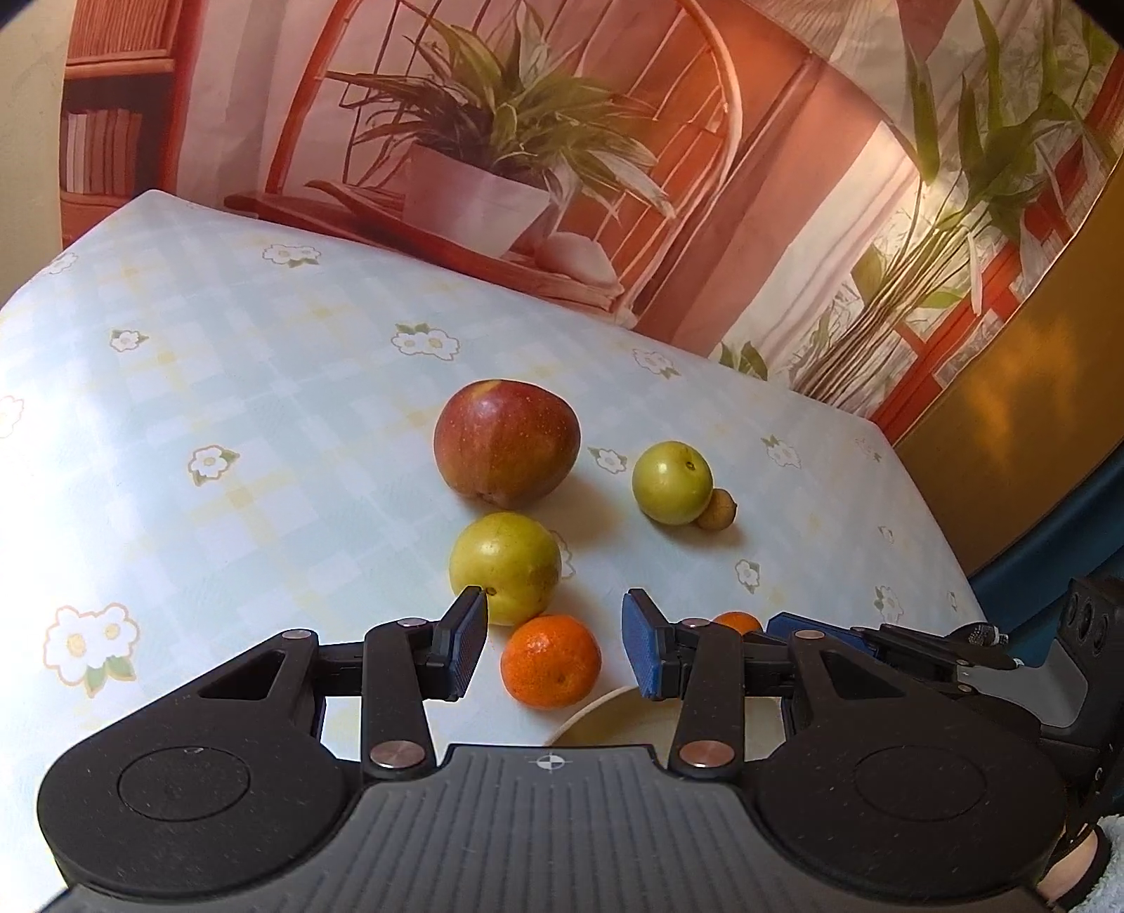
To stop the small brown round fruit near 720,511 from being pushed sideways into the red apple, which side of the small brown round fruit near 720,511 should a stopper go on, right or left, as the camera sees it?
A) left
B) right
A) left
Which way, left or right, would the red apple travel in the picture if someone kicked it straight at the small brown round fruit near 720,511?
A) left
B) right
B) right
